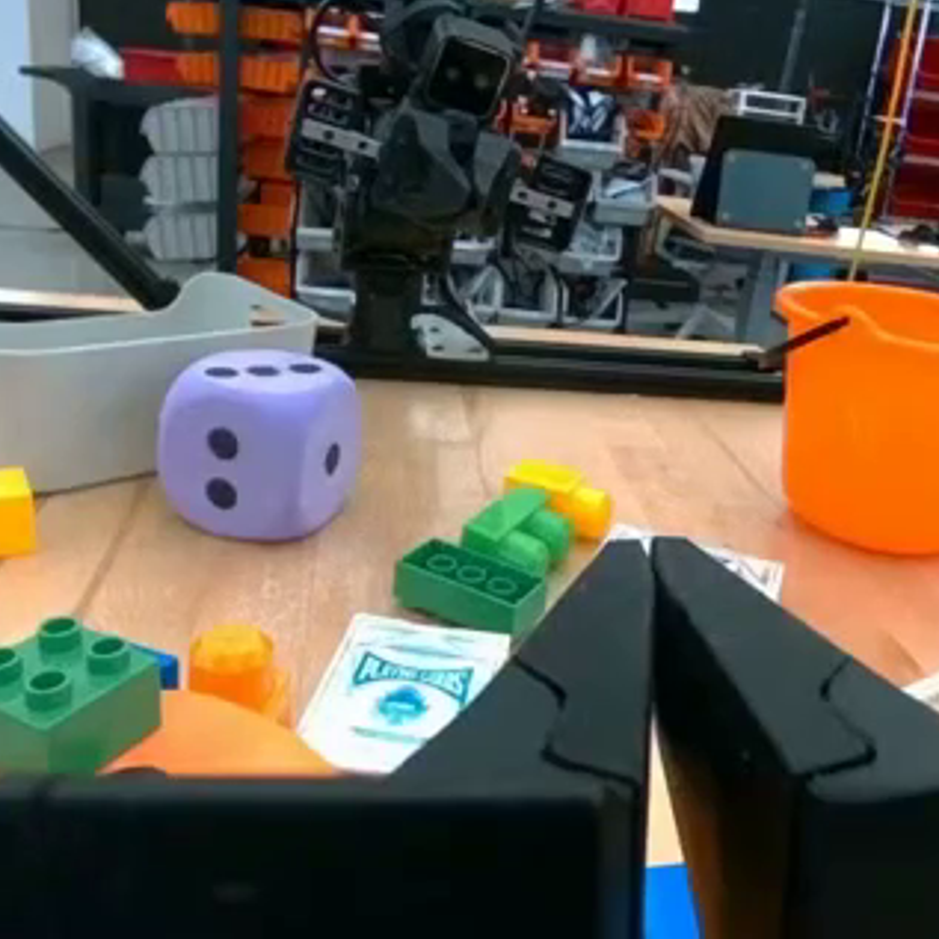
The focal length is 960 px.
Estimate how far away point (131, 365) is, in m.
0.504
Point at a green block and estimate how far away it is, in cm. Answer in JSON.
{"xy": [54, 703], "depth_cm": 20.7}
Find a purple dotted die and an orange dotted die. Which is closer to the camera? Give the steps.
Purple dotted die: pixel (259, 425), depth ≈ 46.2 cm
Orange dotted die: pixel (232, 653), depth ≈ 30.9 cm
Comparison: 30.9 < 46.2
Closer to the camera: orange dotted die
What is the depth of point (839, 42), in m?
4.723
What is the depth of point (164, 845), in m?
0.035
